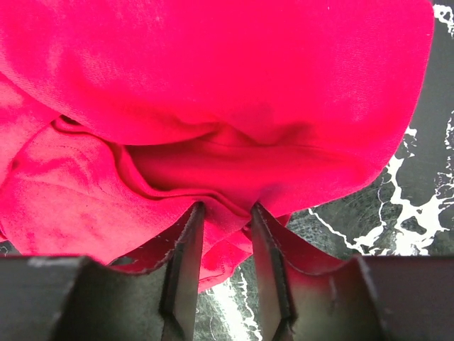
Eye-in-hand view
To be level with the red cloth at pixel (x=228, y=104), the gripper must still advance 0.028 m.
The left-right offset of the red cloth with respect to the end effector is 0.001 m to the right.
